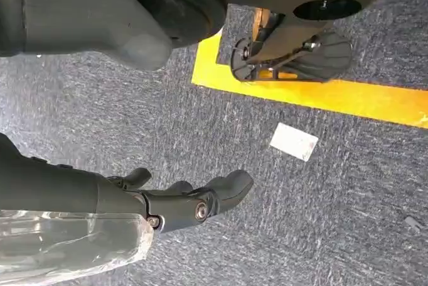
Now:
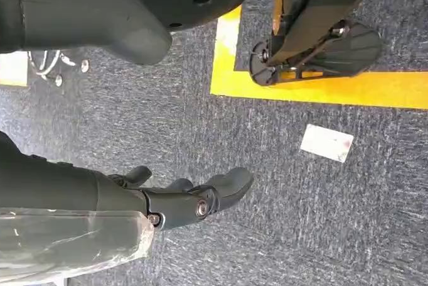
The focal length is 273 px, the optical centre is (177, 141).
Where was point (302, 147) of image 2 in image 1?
[271, 143]
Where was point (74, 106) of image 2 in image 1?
[54, 80]
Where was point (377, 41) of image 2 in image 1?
[348, 52]
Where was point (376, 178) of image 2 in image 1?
[333, 178]
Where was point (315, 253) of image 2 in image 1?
[273, 240]
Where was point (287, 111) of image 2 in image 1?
[261, 108]
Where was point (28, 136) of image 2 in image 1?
[4, 106]
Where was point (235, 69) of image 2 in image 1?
[217, 62]
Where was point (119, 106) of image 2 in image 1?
[101, 85]
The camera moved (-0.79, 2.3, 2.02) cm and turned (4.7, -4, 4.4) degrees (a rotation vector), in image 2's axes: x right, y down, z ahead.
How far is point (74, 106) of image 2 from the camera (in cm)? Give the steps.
Same point in image 1: (54, 80)
Lens distortion: small
Without the rotation = (54, 80) rotated by (-4.7, 4, -4.4) degrees = (74, 113)
Shift in y = 113 - 106 = 7 px, too small to triangulate
Depth by eye ≈ 106.6 cm
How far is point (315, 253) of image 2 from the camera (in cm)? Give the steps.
Same point in image 1: (273, 240)
Lens distortion: small
Without the rotation = (273, 240) rotated by (-4.7, 4, -4.4) degrees = (307, 260)
Shift in x = 307 - 315 = -8 px, too small to triangulate
Depth by eye ≈ 55.1 cm
